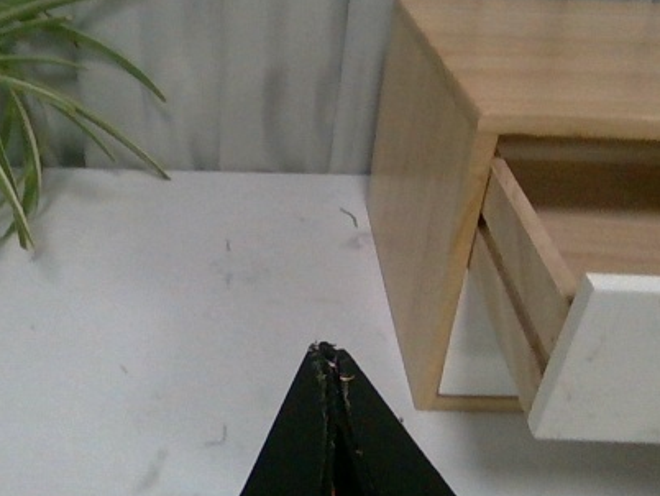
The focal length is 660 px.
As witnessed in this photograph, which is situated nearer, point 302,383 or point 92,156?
point 302,383

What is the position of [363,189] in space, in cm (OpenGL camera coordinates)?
(3.3, 6.1, -68.3)

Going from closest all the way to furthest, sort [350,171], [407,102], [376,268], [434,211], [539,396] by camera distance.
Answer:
[539,396] → [434,211] → [407,102] → [376,268] → [350,171]

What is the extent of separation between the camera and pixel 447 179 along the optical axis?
1.229 feet

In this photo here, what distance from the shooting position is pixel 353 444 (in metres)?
0.079

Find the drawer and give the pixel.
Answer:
(654, 357)

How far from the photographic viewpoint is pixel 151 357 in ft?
1.504

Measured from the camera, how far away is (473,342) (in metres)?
0.405

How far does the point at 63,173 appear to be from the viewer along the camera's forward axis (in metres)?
0.664

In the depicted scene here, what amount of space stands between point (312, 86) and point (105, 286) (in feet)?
0.922

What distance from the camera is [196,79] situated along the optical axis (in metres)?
0.630

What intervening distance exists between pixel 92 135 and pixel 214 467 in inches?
14.89

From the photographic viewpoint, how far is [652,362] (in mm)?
250

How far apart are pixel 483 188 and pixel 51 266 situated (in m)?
0.364

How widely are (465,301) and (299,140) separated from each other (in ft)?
1.132

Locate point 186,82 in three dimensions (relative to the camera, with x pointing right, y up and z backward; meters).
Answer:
(-0.142, 0.164, -0.631)

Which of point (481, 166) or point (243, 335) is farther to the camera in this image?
point (243, 335)

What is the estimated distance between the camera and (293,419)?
0.267 ft
